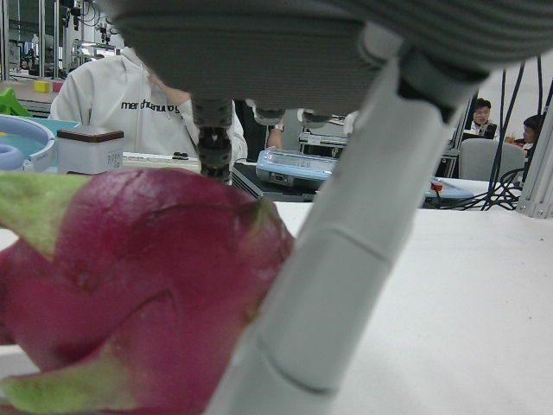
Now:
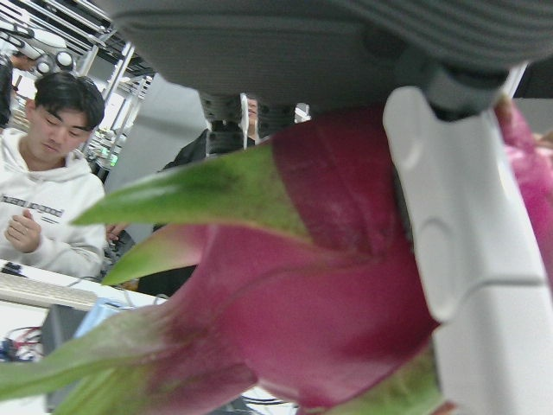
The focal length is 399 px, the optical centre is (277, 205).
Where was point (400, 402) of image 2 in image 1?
moved
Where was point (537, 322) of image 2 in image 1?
out of view
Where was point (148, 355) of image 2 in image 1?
out of view
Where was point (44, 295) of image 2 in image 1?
hidden
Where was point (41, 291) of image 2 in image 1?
hidden
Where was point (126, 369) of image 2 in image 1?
out of view
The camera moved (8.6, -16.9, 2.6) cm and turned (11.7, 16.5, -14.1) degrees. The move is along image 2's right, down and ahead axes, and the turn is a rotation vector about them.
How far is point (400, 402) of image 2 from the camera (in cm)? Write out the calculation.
Match in image 1: it moved, so can't triangulate
Depth ≈ 8.9 cm
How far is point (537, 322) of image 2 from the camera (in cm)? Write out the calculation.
Match in image 1: out of view, so can't triangulate
Depth ≈ 6.2 cm
